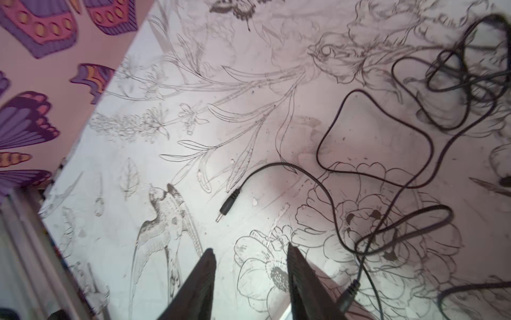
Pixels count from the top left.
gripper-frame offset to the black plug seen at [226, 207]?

22 millimetres left; 33 millimetres down; 74 millimetres forward

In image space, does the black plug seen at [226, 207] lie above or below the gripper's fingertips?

above

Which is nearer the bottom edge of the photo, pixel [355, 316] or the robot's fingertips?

pixel [355, 316]

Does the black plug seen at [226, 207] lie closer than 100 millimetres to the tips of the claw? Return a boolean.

true

